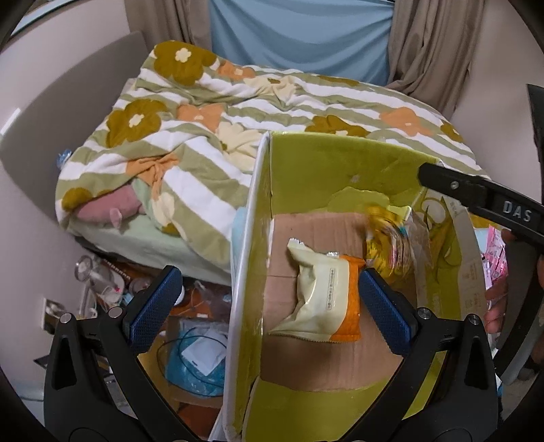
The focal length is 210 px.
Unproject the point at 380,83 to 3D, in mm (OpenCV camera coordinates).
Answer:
(766, -889, 1114)

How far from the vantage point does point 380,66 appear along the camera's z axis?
1.017 meters

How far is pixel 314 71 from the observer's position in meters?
1.148

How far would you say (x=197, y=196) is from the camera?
49.3 centimetres

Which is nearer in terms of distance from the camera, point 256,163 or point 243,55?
point 256,163

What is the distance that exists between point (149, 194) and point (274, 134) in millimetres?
464

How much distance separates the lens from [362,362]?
0.193 metres

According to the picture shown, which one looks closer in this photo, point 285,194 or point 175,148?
point 285,194

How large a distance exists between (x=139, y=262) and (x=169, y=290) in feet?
2.378

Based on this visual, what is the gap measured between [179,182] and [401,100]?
112.9 centimetres

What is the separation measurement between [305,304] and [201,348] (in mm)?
649

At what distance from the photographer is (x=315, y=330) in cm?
18.5

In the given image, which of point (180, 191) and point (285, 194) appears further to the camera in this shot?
point (180, 191)

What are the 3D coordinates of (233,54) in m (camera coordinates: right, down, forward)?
(-0.248, -1.022, 1.081)

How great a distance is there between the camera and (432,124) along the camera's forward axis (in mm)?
782

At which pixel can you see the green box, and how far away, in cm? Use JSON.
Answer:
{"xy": [340, 163], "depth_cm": 24.7}

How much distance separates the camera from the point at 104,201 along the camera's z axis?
46.8cm

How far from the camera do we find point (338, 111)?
0.788m
